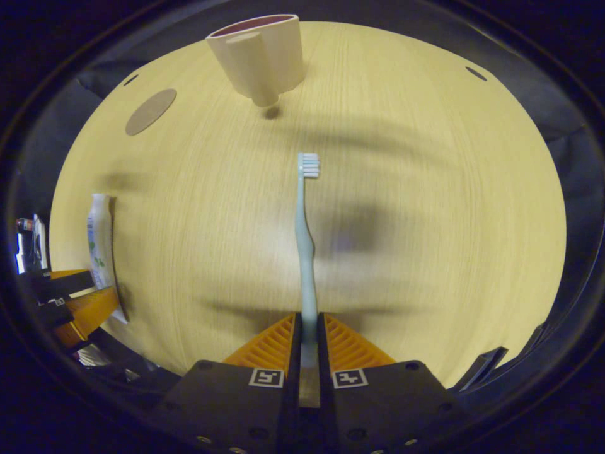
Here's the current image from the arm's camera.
> How far apart, point to point, are the surface at (300, 142) and the surface at (261, 229)?
~9.0 centimetres
> Please tell me the depth of the surface at (229, 159) as seen from the camera.
~16.2 centimetres
> From where this photo was taken, how far away is the surface at (300, 142)?
~16.0 centimetres
> What's the camera's distance to the surface at (387, 135)?
~15.7 centimetres
> distance camera the surface at (331, 120)
~16.2 centimetres
> the depth at the surface at (348, 269)?
~14.7 centimetres
> From the viewpoint of this shot, is the surface at (261, 229) under 11 centimetres away? Return a boolean.
False
> Check whether the distance from the camera to the surface at (395, 326) is below 6.7 centimetres. Return a boolean.
False
